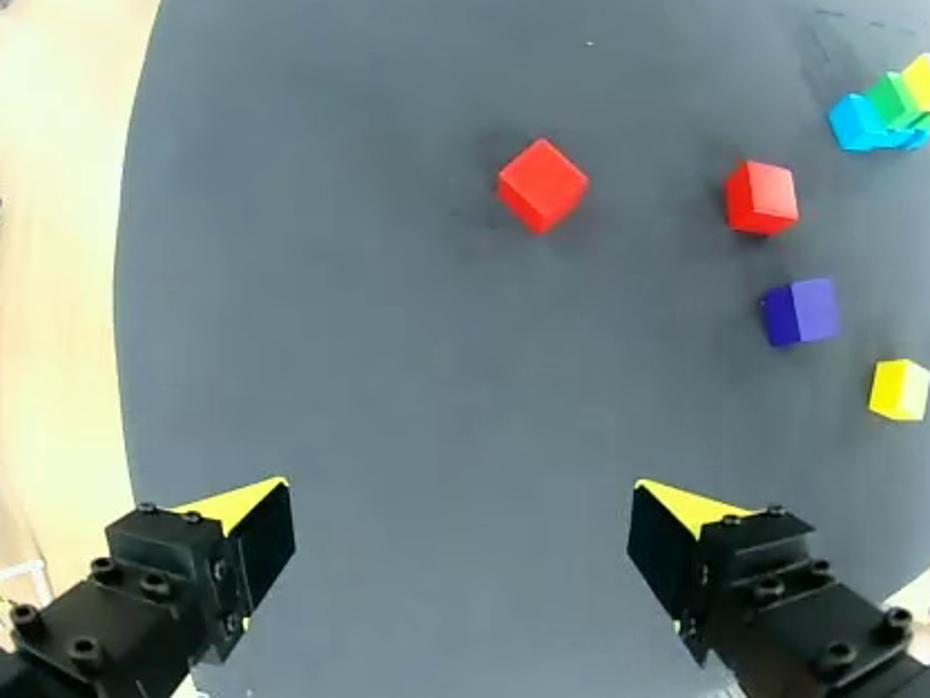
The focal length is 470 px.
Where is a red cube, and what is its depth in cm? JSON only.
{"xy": [538, 183], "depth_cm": 20.8}
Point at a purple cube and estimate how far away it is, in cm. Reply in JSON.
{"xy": [801, 311], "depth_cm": 18.9}
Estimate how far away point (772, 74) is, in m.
0.240
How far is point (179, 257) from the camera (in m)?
0.248
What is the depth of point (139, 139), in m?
0.267
